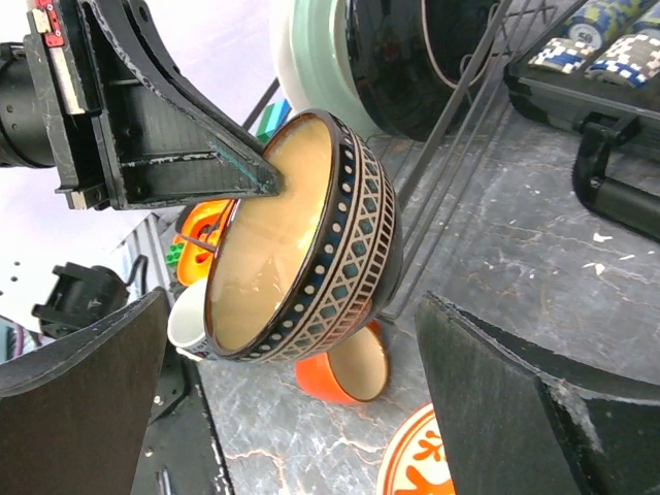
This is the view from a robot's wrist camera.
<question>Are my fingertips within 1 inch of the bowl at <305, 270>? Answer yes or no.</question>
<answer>Yes</answer>
